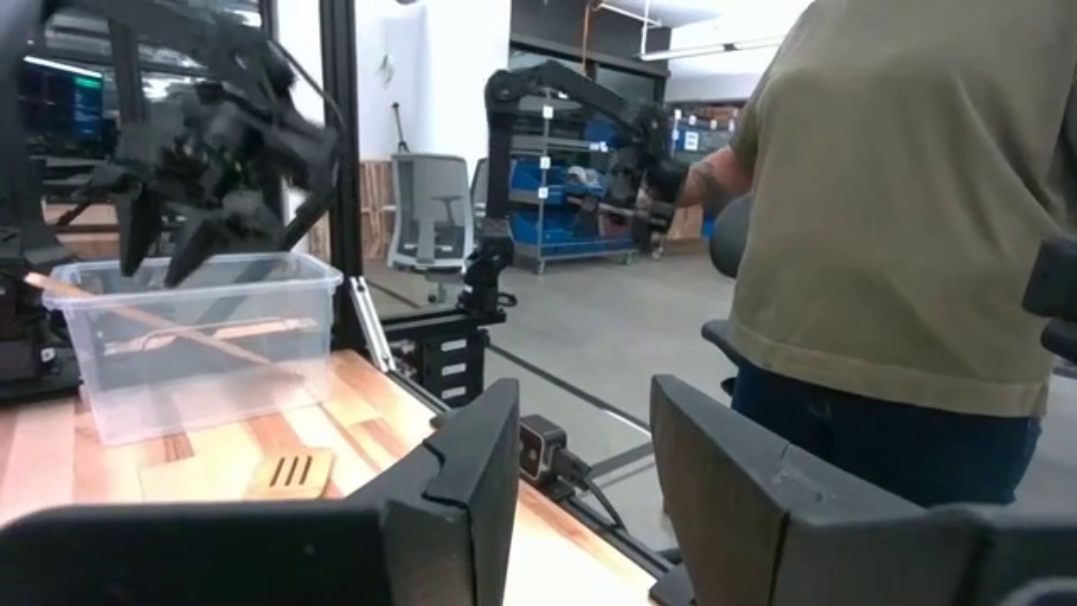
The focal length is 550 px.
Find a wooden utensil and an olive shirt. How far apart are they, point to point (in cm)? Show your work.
Wooden utensil: pixel (293, 472), depth ≈ 48.0 cm
Olive shirt: pixel (902, 142), depth ≈ 50.4 cm
Gap in the image plane ≈ 63.2 cm
Depth gap = 50.4 − 48.0 = 2.4 cm
Straight-line distance = √(gap in the image plane² + depth gap²) = √(63.2² + 2.4²) = 63.2 cm
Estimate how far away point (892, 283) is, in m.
0.515
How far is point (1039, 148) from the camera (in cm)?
46.8
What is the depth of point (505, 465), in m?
0.083
